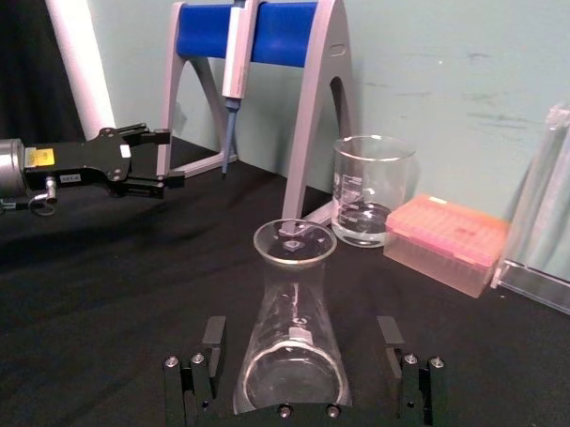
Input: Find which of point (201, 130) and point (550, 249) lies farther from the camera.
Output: point (201, 130)
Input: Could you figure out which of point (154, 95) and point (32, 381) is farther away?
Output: point (154, 95)
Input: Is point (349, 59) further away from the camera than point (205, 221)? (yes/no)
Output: no
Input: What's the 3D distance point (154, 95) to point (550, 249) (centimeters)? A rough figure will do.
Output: 82
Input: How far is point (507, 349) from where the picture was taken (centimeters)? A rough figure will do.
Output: 32
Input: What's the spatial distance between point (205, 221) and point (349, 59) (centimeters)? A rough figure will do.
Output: 28
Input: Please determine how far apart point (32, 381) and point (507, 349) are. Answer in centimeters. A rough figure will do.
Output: 39
